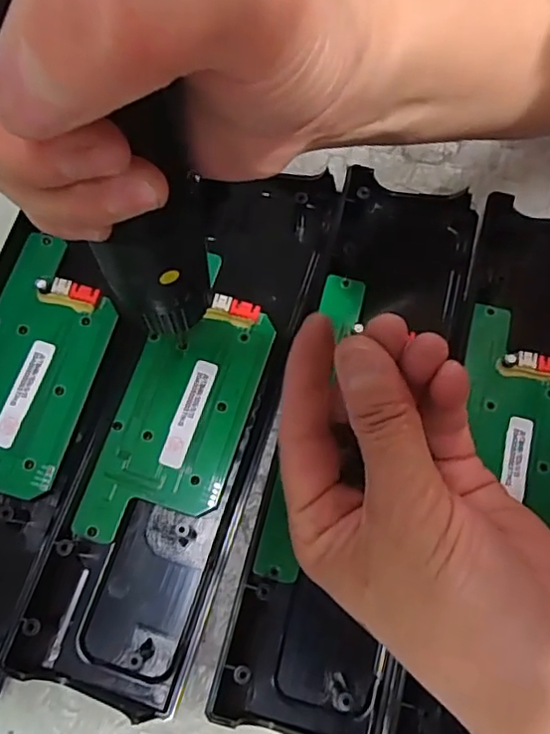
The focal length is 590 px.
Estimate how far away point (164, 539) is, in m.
0.253
